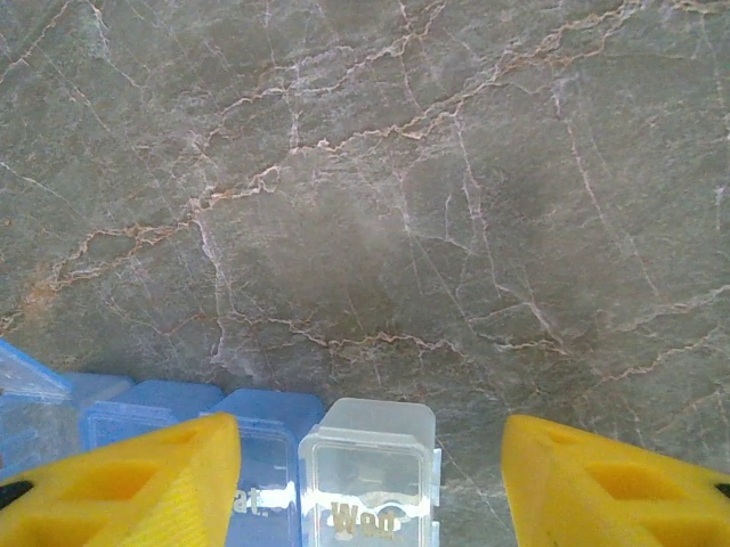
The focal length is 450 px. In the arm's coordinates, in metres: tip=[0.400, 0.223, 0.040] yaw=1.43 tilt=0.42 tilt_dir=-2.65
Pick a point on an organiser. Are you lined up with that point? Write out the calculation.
Organiser: at (371, 458)
Where the gripper would land: (371, 437)
Error right in the image: about 0.001 m
Error up in the image: about -0.003 m
Image right, in the arm's axes = (cos(yaw), sin(yaw)) = (cos(1.43), sin(1.43)) = (0.140, 0.990)
Image up, in the arm's axes = (-sin(yaw), cos(yaw)) = (-0.990, 0.140)
Move = error right * image right + error up * image up = 0.001 * (0.140, 0.990) + (-0.003) * (-0.990, 0.140) = (0.003, 0.001) m
New position = tip + move = (0.400, 0.223) + (0.003, 0.001) = (0.403, 0.224) m
Distance to move = sqrt(0.003^2 + 0.001^2) = 0.003 m
Lined up (within 0.02 m)? 0.003 < 0.02, so yes
